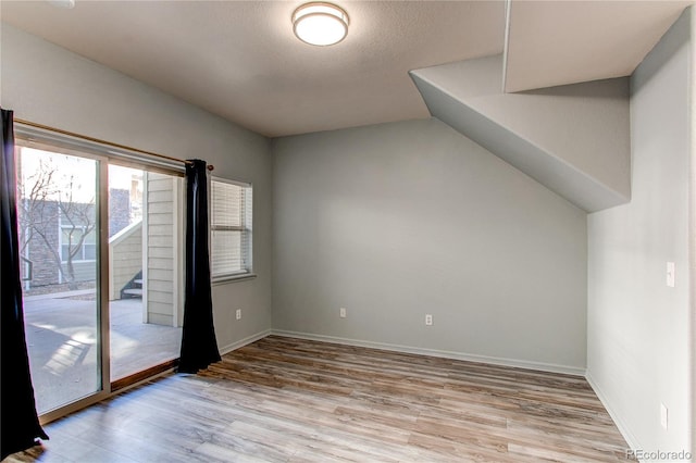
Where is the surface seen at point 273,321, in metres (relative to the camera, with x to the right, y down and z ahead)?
(-1.01, 1.22, 4.56)

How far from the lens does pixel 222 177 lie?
380cm

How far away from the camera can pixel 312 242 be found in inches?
171

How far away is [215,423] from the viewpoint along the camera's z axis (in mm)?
2385

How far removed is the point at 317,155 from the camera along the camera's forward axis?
432 centimetres

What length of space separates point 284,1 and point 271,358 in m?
3.22

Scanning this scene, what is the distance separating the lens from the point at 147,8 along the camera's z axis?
1.95 metres

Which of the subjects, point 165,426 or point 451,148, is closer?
point 165,426

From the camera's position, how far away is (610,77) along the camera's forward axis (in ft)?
7.16

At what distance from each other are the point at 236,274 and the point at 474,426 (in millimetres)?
2903

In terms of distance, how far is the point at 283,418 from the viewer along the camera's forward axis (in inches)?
96.0

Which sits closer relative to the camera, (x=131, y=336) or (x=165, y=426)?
(x=165, y=426)

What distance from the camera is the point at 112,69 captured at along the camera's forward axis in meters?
2.69

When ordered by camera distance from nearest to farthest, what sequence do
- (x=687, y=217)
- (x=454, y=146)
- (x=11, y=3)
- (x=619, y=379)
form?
(x=687, y=217)
(x=11, y=3)
(x=619, y=379)
(x=454, y=146)

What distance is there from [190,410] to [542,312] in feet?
10.7

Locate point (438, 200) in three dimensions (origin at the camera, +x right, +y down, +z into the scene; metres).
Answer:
(1.00, -0.34, 3.72)

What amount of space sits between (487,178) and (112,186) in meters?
3.51

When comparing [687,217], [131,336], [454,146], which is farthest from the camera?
[454,146]

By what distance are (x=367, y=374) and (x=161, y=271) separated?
224 cm

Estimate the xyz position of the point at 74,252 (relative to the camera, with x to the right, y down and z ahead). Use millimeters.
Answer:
(-2089, 162, 2570)

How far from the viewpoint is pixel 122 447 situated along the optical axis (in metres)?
2.12

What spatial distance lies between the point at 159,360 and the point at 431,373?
8.64ft

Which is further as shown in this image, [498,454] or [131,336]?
[131,336]
